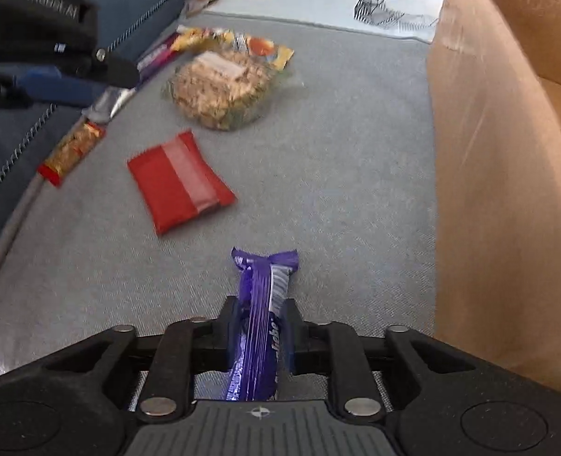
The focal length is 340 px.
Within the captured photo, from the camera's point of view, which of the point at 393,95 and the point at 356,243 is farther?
the point at 393,95

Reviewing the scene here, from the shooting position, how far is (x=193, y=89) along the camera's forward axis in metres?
0.257

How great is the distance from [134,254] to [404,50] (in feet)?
1.072

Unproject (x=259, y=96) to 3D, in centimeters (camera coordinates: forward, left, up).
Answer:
(26.3, 1.6, 10.5)

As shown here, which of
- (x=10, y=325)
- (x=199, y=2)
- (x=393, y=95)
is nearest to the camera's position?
(x=10, y=325)

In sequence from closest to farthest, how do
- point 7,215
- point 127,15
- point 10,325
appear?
point 10,325 → point 7,215 → point 127,15

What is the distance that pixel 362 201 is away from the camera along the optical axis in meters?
0.224

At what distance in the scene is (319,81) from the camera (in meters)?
0.294

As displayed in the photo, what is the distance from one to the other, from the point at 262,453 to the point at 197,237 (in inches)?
7.08

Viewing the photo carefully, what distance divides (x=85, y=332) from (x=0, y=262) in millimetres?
115

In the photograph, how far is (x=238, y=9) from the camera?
0.367 metres

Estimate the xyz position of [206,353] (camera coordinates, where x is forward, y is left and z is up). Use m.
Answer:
(0.087, 0.019, -0.033)

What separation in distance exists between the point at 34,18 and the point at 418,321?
0.227 metres

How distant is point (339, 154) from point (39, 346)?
9.84 inches

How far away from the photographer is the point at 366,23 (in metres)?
0.353

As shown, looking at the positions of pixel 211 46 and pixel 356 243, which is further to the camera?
pixel 211 46

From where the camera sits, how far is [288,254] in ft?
0.645

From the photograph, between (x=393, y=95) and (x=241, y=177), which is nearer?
(x=241, y=177)

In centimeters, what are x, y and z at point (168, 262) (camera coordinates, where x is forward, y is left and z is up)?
(20.7, 7.0, -2.2)

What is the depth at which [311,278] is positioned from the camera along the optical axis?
0.198m

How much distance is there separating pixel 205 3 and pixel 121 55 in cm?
18.5

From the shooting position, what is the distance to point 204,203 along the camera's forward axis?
220mm

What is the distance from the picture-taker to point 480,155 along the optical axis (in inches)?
5.67
